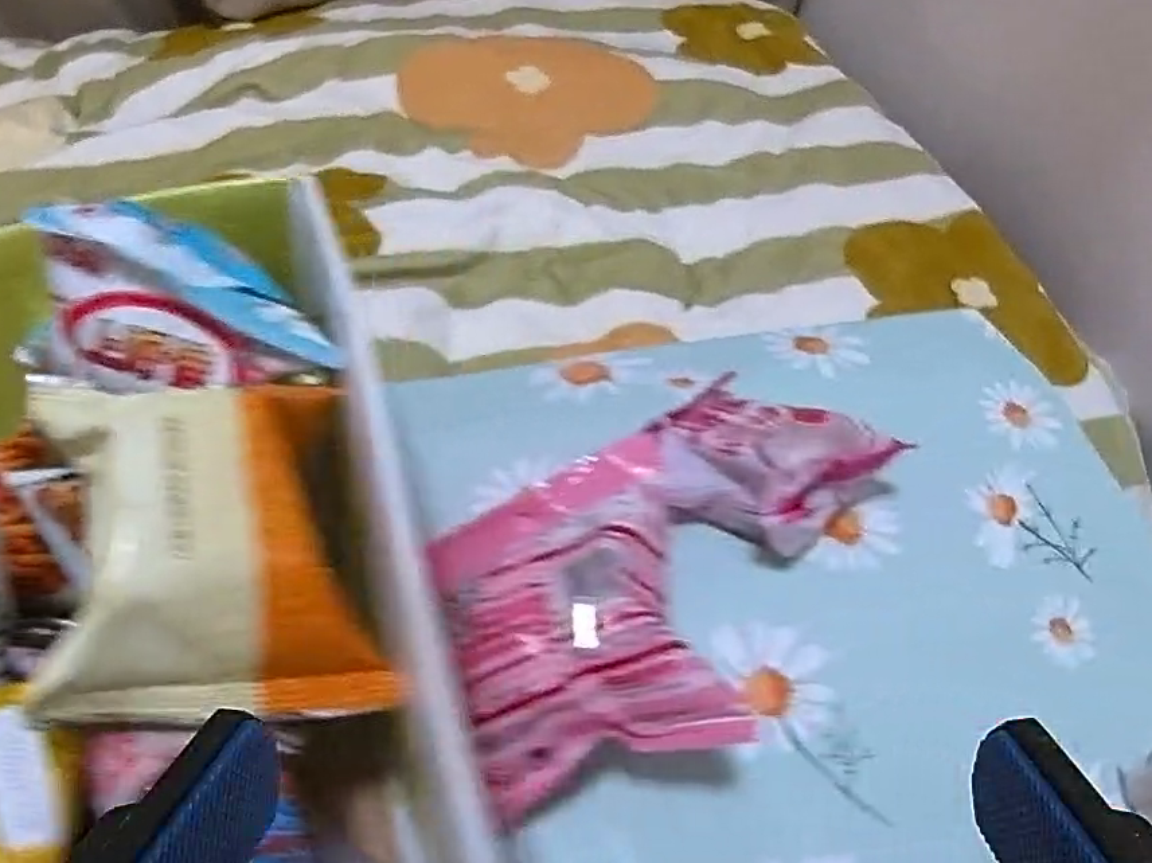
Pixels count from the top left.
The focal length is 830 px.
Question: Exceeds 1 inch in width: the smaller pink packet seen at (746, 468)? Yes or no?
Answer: yes

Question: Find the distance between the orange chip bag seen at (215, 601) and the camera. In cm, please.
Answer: 19.8

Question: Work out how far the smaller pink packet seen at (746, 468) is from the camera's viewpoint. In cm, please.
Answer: 35.7

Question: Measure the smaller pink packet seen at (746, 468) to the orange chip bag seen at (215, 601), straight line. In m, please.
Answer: 0.228

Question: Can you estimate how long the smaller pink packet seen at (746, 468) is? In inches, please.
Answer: 3.9

